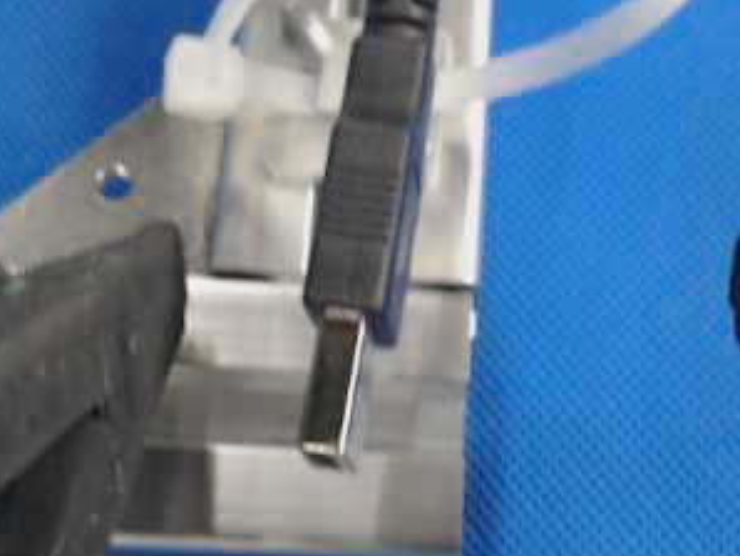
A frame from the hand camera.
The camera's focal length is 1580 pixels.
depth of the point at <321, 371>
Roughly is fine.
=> 14 centimetres.
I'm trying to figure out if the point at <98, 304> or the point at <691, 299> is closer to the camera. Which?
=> The point at <98, 304>.
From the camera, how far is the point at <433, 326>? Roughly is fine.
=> 17 centimetres.
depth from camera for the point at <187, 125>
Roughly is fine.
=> 18 centimetres.
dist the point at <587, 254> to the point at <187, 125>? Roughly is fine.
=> 5 centimetres.
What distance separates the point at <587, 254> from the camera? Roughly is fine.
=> 20 centimetres.
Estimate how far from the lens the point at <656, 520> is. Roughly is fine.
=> 19 centimetres.
